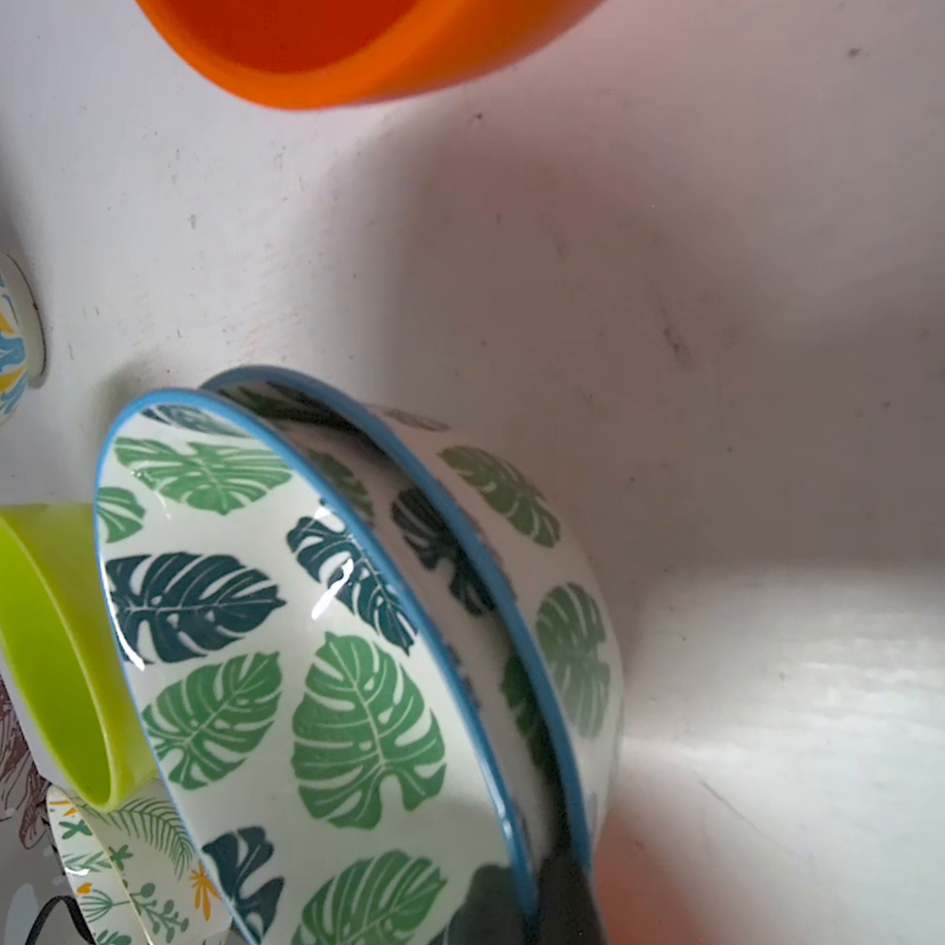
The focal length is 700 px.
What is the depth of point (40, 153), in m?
0.269
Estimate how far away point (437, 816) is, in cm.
15.5
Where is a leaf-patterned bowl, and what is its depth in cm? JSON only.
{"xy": [327, 769], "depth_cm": 16.3}
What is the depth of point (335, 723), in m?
0.168
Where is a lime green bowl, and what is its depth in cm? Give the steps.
Location: (31, 542)
Endpoints: (25, 505), (101, 810)
Size in the image = sqrt((101 - 25)**2 + (810 - 505)**2) = 314 px
Actual size ~ 10.4 cm
Depth = focal length * actual size / size in the image = 700 * 10.4 / 314 = 23.2 cm
